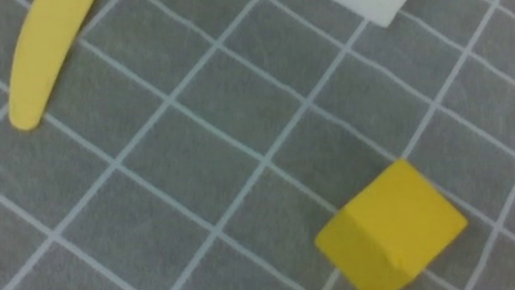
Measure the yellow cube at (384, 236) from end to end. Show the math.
True size ~ 4.8 cm
Edge pixels: (345, 277), (433, 188)
Size in the image = sqrt((433 - 345)**2 + (277 - 188)**2) = 125 px
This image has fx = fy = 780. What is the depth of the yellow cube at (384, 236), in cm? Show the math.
Depth = focal length * true size / size in the image = 780 * 4.8 / 125 = 30.0 cm
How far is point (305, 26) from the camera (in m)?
0.363
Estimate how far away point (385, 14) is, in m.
0.367
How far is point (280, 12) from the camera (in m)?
0.363
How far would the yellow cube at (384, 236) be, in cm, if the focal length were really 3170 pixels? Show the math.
Depth = focal length * true size / size in the image = 3170 * 4.8 / 125 = 121.7 cm
